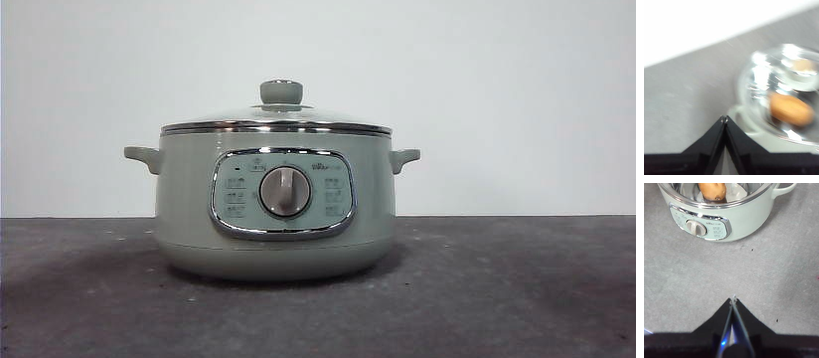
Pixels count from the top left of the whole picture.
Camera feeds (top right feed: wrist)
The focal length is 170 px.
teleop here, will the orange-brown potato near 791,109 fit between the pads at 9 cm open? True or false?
True
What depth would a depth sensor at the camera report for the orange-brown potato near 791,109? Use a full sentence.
In this image, the depth of the orange-brown potato near 791,109 is roughly 35.3 cm.
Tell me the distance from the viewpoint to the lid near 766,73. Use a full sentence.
The camera is separated from the lid near 766,73 by 40.2 cm.
